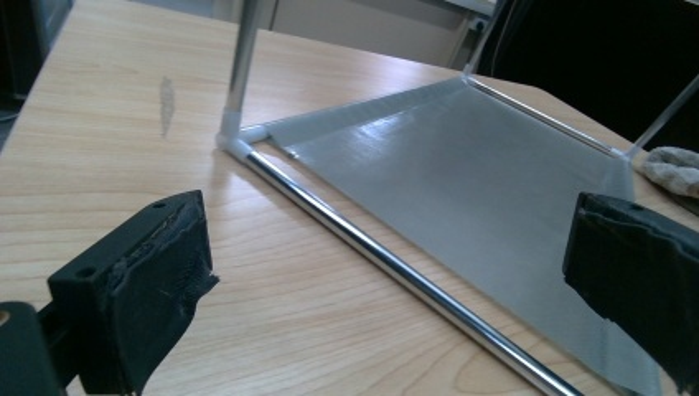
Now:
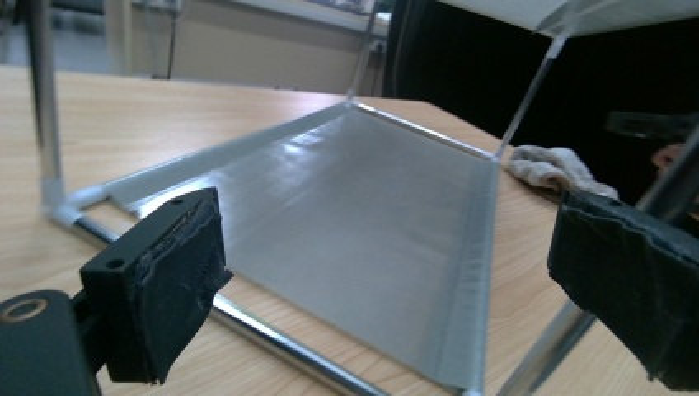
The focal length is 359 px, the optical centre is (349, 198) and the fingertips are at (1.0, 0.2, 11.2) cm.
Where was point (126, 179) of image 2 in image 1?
[282, 122]
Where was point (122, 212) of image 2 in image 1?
[281, 153]
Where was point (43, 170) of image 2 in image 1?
[228, 106]
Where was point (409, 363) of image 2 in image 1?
[573, 353]
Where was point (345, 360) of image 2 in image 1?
[507, 334]
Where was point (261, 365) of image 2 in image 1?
[428, 322]
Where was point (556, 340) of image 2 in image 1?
out of view
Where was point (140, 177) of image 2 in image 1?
[294, 123]
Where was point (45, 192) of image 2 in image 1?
[224, 124]
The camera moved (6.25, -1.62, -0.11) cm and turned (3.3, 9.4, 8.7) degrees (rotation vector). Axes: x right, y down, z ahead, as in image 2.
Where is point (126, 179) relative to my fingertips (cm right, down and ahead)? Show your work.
Same point in image 1: (282, 122)
Lens distortion: small
Without the rotation = (282, 122) rotated by (-3.3, -9.4, -8.7) degrees = (210, 156)
Shift in x = 210 - 126 = 84 px
Pixels from centre = 210 - 349 = -139 px
Depth = (focal length * move right - pixels from centre * move ahead) / shift = (359 * 6.25 - (-139) * (-0.11)) / 84 = (2243.75 - 15.29) / 84 = 2228.46 / 84 = 26.5 cm
Right of the camera = (x - centre x) * depth / focal length = (126 - 349) * 26.5 / 359 = -16.5 cm
Down from the camera = (y - centre y) * depth / focal length = (179 - 198) * 26.5 / 359 = -1.4 cm
From the fingertips = (right, down, depth) - fingertips = (-16.5, -1.4, 26.5) - (1.0, 0.2, 11.2) = (-17.5, -1.6, 15.3) cm
If I closed now, would that point be between the fingertips? no
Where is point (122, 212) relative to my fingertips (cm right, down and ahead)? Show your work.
Same point in image 1: (281, 153)
Lens distortion: small
Without the rotation = (281, 153) rotated by (-3.3, -9.4, -8.7) degrees = (213, 188)
Shift in x = 213 - 122 = 91 px
Pixels from centre = 213 - 349 = -136 px
Depth = (focal length * move right - pixels from centre * move ahead) / shift = (359 * 6.25 - (-136) * (-0.11)) / 91 = (2243.75 - 14.96) / 91 = 2228.79 / 91 = 24.5 cm
Right of the camera = (x - centre x) * depth / focal length = (122 - 349) * 24.5 / 359 = -15.5 cm
Down from the camera = (y - centre y) * depth / focal length = (212 - 198) * 24.5 / 359 = 1.0 cm
From the fingertips = (right, down, depth) - fingertips = (-15.5, 1.0, 24.5) - (1.0, 0.2, 11.2) = (-16.5, 0.8, 13.3) cm
If I closed now, would that point be between the fingertips? no
